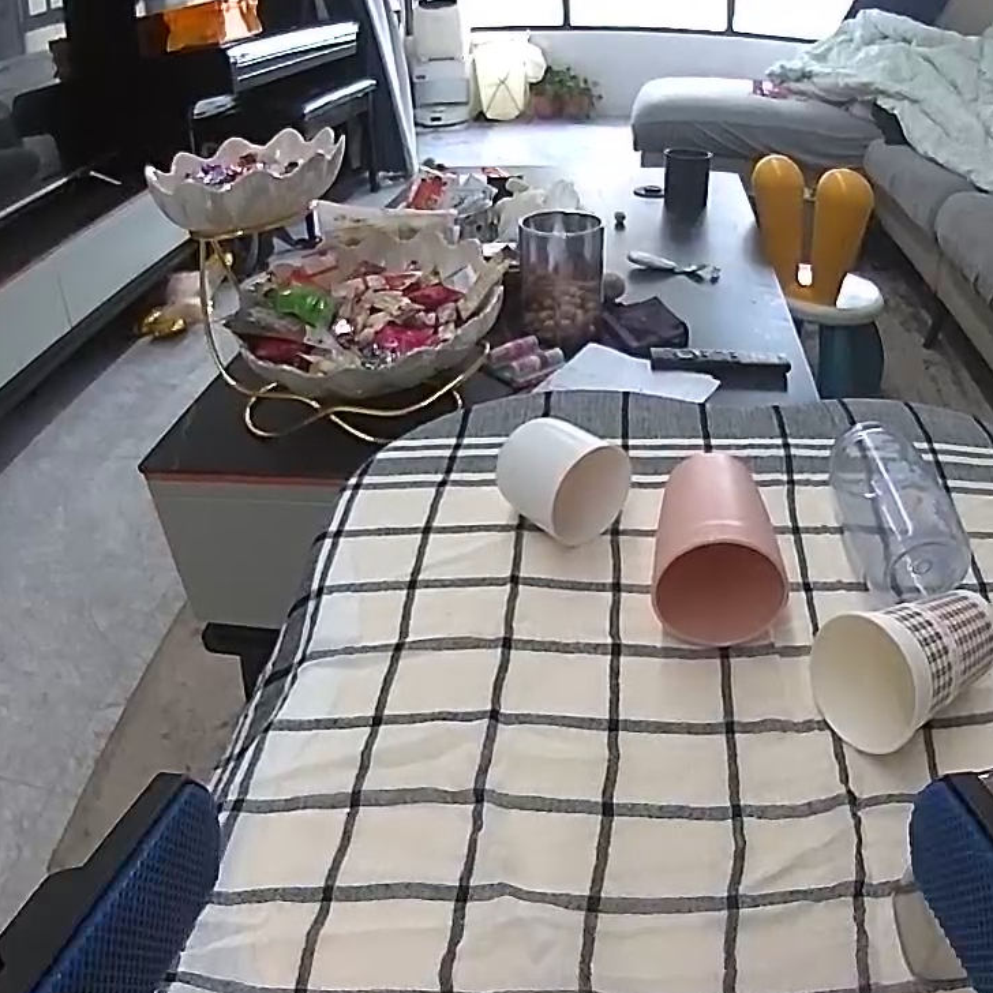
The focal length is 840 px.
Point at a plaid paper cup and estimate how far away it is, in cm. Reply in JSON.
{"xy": [903, 669], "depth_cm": 37.2}
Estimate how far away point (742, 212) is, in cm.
146.4
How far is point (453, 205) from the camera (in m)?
1.230
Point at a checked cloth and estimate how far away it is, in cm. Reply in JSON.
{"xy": [576, 846], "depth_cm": 36.8}
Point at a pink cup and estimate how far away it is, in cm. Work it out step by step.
Pixel: (715, 569)
Opposite edges: (655, 549), (780, 549)
Span in the image = 780 - 655 = 125 px
Real span ≈ 6.7 cm
Distance = focal length × real span / span in the image = 840 × 6.7 / 125 = 45.0 cm
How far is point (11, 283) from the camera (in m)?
1.465
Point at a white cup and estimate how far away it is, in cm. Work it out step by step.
Pixel: (565, 480)
Opposite edges: (503, 440), (620, 514)
Span in the image = √((620 - 503)² + (514 - 440)²) = 138 px
Real span ≈ 8.9 cm
Distance = focal length × real span / span in the image = 840 × 8.9 / 138 = 54.2 cm
